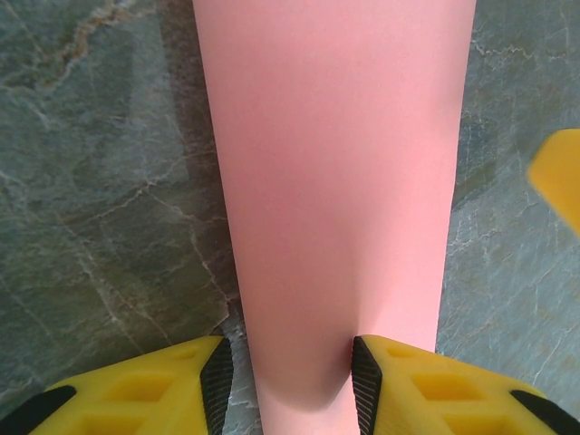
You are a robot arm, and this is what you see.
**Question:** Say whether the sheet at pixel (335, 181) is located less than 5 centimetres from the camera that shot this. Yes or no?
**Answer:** no

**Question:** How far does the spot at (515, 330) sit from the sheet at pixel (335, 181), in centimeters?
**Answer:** 18.1 centimetres

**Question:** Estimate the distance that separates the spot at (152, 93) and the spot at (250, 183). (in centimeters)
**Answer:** 2.5 centimetres

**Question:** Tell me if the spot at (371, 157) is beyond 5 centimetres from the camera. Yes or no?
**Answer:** yes

